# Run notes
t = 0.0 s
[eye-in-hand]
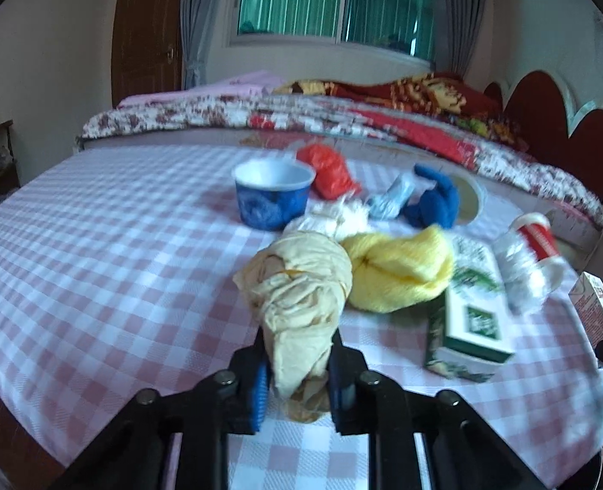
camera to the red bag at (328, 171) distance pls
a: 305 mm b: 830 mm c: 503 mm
a
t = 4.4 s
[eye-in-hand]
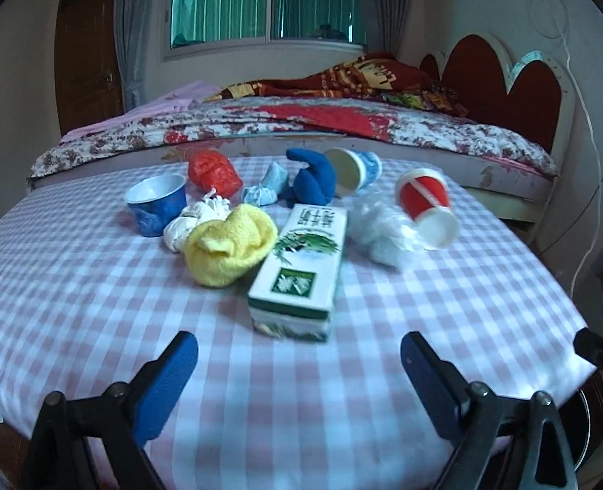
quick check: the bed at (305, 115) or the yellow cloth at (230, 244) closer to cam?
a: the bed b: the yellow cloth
b
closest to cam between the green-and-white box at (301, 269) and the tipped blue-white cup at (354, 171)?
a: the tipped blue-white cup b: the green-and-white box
b
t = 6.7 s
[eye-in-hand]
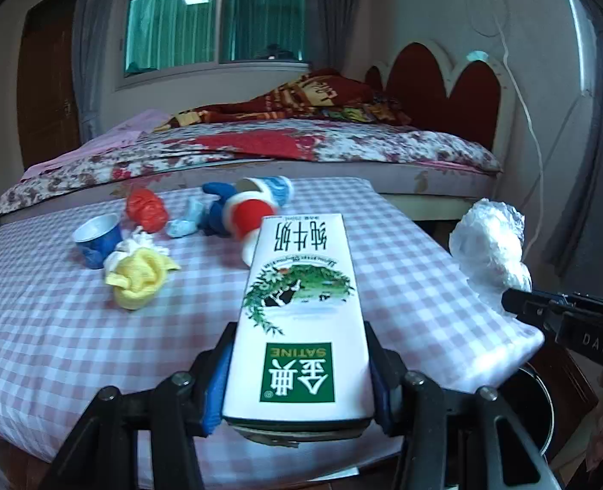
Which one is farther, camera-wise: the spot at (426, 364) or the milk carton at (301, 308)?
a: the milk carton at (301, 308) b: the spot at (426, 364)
b
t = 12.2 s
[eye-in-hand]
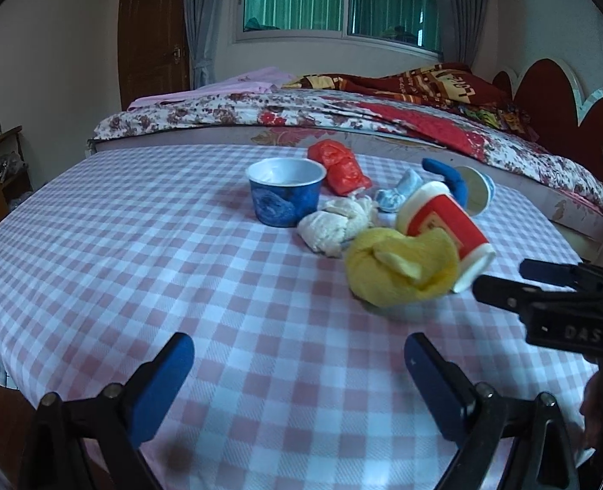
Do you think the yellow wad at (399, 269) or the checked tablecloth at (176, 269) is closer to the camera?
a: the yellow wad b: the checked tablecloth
a
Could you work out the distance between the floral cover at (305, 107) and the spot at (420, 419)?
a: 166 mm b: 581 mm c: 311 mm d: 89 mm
b
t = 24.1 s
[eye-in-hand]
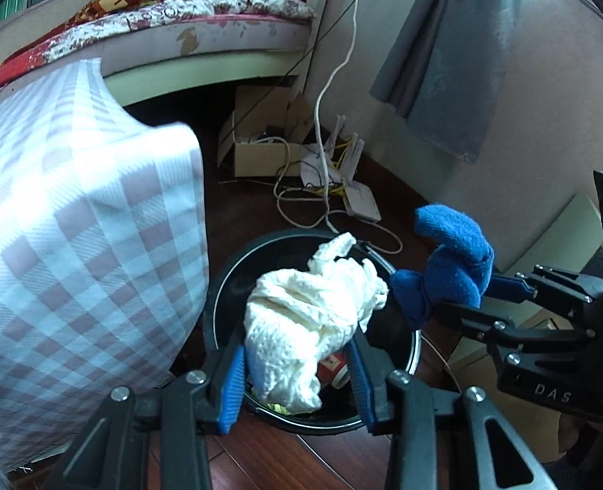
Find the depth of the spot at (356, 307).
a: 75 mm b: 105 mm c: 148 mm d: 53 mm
b
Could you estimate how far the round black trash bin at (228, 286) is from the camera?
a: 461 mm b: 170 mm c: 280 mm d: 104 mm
c
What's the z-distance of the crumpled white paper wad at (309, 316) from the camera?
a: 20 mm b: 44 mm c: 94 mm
c
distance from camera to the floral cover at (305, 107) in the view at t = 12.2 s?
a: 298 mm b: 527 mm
b
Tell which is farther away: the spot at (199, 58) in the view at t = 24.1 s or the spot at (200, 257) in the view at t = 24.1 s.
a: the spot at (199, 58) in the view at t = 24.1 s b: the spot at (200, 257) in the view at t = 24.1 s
a
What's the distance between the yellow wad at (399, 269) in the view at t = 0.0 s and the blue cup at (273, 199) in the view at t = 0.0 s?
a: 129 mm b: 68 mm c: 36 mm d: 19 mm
a
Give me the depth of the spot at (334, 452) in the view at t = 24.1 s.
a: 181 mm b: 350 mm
b
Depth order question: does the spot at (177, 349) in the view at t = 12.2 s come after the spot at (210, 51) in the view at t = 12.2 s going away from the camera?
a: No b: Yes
a
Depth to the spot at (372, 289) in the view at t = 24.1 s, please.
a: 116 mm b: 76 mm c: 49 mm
a
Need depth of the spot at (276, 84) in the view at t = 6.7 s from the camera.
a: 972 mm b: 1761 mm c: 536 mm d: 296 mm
b
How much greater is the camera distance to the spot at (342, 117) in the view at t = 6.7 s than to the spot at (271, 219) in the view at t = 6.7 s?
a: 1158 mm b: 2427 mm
a
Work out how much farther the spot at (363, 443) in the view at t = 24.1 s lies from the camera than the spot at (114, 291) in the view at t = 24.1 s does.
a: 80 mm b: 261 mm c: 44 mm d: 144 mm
b
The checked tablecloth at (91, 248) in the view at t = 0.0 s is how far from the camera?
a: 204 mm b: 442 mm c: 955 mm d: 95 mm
a
